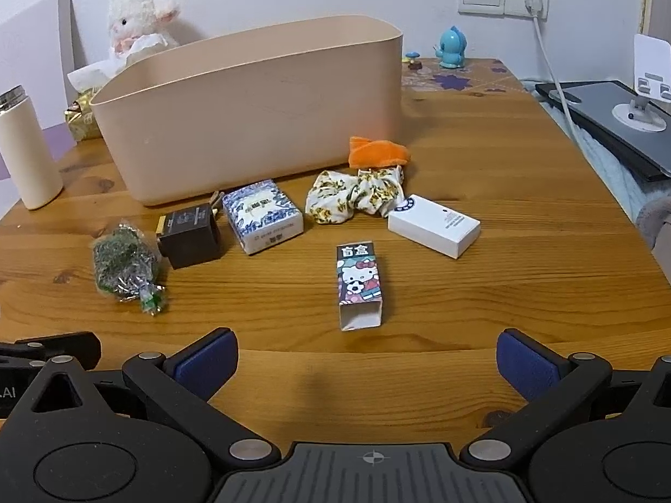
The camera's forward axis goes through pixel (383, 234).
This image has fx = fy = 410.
### What translation vector, in cm, points from the camera to the small blue figurine? Axes: x right, y forward, z up.
(11.9, 58.9, 30.2)

